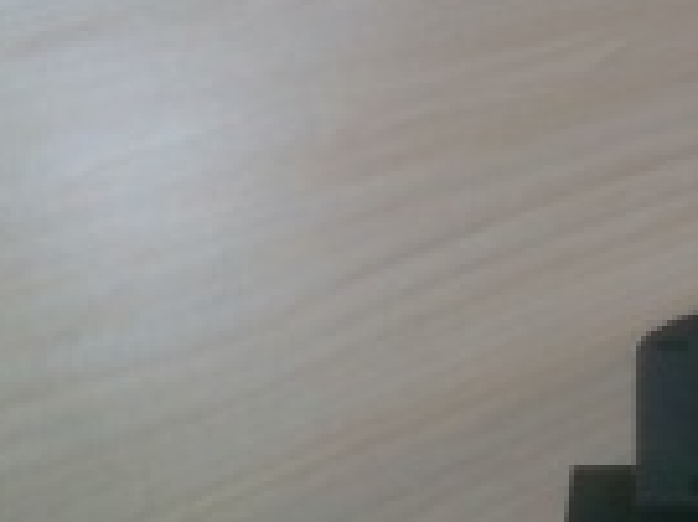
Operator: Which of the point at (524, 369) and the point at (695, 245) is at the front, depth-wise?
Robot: The point at (524, 369) is closer to the camera.
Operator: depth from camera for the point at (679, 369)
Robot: Estimated at 9.3 cm.
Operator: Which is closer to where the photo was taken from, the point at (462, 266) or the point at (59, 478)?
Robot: The point at (59, 478), I think.
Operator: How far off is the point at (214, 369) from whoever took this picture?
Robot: Looks like 25.3 cm.
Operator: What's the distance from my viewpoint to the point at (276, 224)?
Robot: 29.0 cm.
